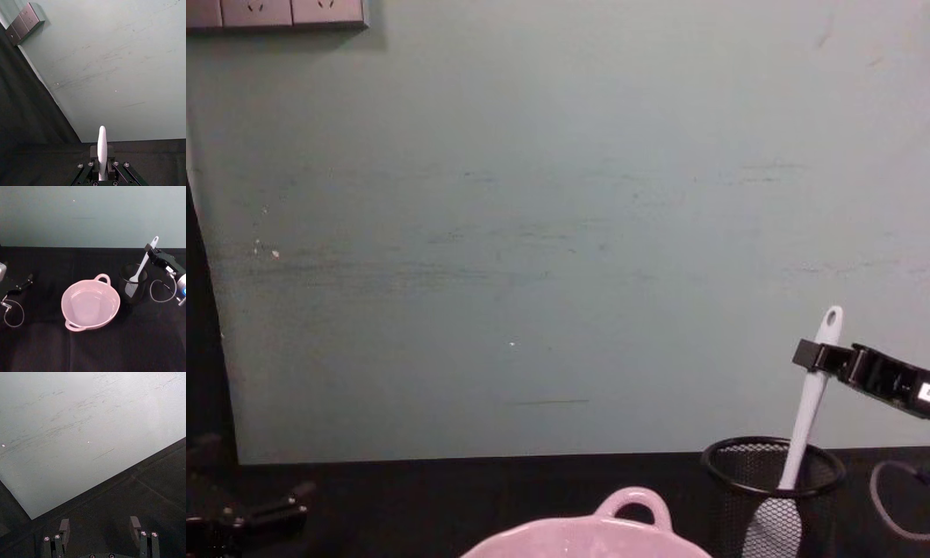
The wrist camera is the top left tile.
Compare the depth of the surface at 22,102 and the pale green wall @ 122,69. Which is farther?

The surface at 22,102 is farther.

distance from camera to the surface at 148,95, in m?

Close to 0.665 m.

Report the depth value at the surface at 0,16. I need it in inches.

31.6 in.

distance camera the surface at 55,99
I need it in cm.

About 96.5 cm.

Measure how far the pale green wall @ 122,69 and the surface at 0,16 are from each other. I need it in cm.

I'd say 70.6 cm.

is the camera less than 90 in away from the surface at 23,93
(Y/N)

Y

